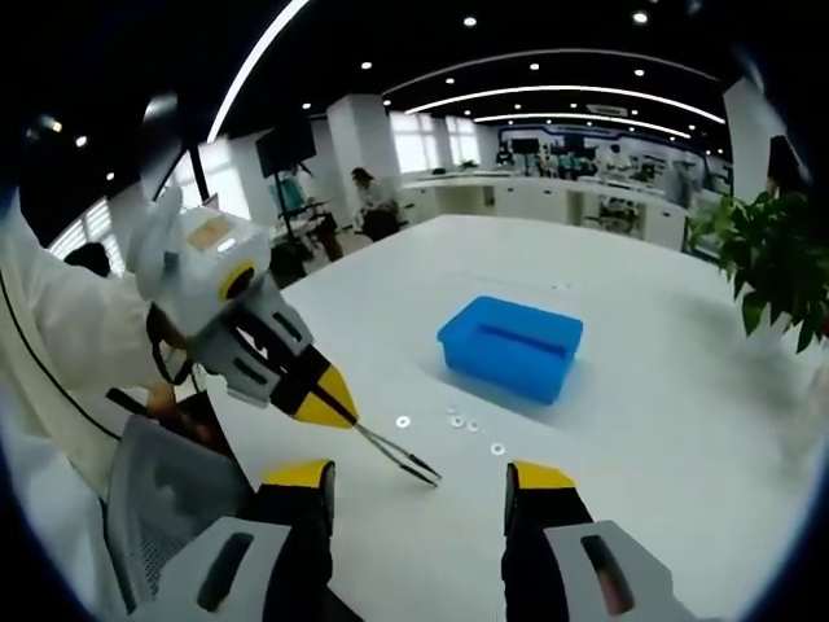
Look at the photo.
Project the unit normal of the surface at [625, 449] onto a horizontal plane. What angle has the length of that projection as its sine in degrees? 0°.
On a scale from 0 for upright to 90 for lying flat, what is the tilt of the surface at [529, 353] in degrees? 89°.
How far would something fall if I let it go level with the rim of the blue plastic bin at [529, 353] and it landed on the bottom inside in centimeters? 4.7 cm.
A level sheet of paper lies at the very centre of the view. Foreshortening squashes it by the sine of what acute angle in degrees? 30°.
